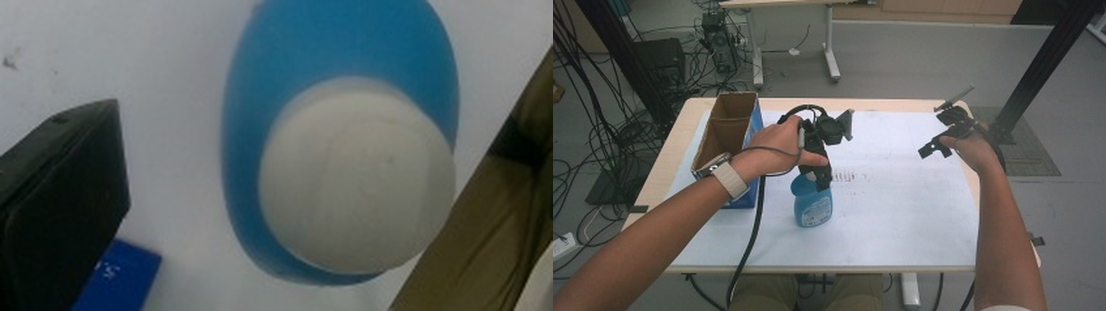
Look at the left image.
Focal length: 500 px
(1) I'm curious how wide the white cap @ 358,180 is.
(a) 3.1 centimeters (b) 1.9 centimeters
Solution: a
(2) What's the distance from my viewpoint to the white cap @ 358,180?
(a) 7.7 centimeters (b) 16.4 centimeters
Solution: a
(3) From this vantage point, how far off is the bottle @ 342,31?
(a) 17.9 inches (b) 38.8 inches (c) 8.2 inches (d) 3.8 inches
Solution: d
